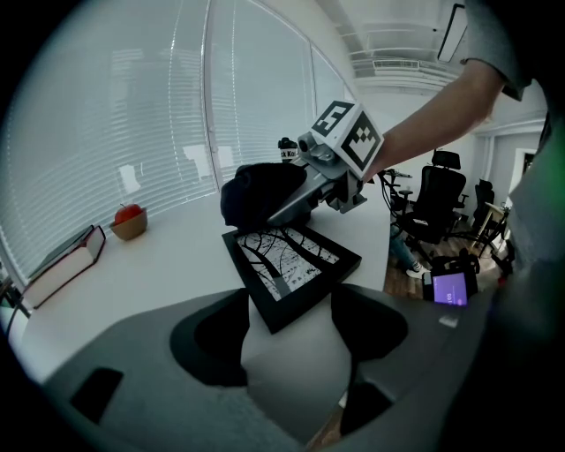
### Please tell me the depth of point x=327, y=320 as seen from the camera. I need it in cm. Roughly is fine. Tell me briefly.
Close to 9 cm.

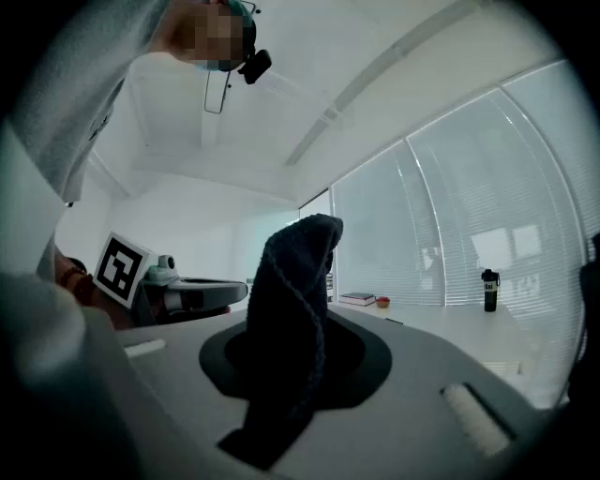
### Please tell me the depth of point x=297, y=195 as seen from the camera. I need it in cm. Roughly is fine. Tell me briefly.
Close to 270 cm.

